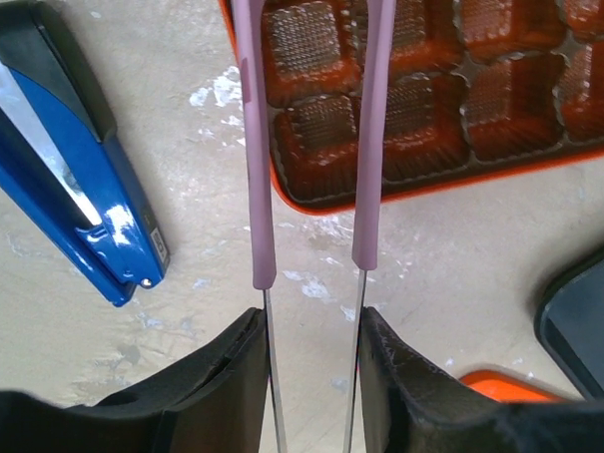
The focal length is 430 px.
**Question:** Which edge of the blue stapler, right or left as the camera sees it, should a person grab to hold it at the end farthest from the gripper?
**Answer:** left

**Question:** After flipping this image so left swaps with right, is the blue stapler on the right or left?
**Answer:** right

